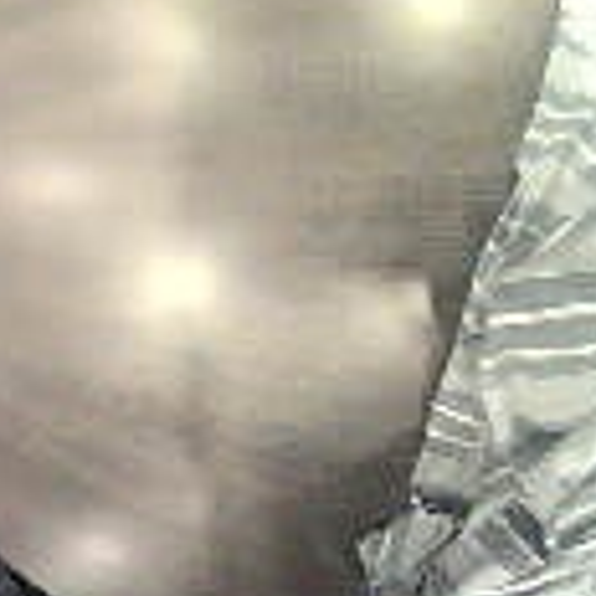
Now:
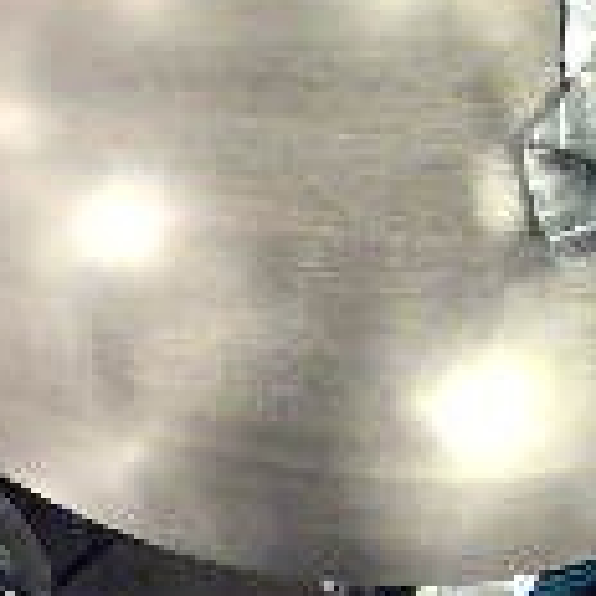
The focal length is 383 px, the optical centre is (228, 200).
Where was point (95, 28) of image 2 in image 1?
[99, 362]
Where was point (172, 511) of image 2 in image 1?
out of view
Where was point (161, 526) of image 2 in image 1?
out of view
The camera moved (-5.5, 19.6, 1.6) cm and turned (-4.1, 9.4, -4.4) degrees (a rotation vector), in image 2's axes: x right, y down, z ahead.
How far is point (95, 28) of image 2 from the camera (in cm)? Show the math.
Match in image 1: (99, 362)
Lens distortion: too large to triangulate
Depth ≈ 22.1 cm
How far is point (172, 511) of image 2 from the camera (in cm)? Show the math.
Match in image 1: out of view, so can't triangulate
Depth ≈ 20.7 cm
